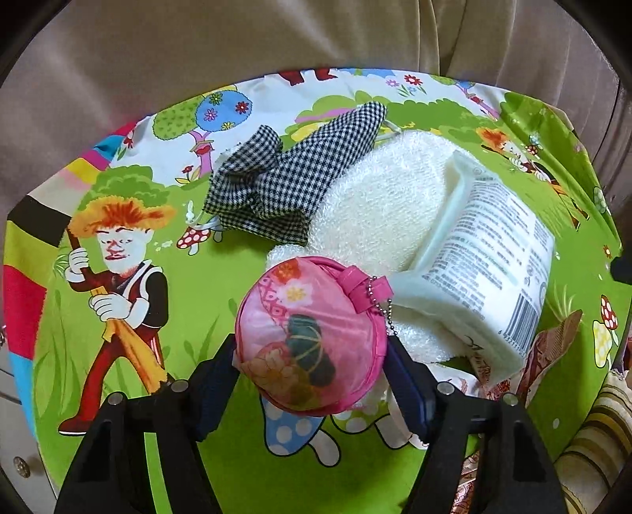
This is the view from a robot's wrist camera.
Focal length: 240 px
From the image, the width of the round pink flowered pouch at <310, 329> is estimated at 69 mm.
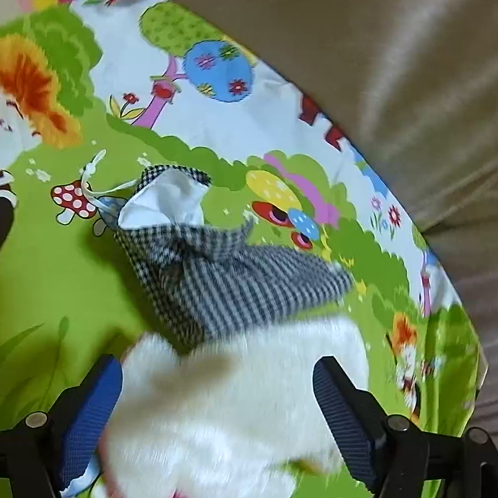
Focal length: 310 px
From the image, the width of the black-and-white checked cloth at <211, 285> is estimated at 53 mm.
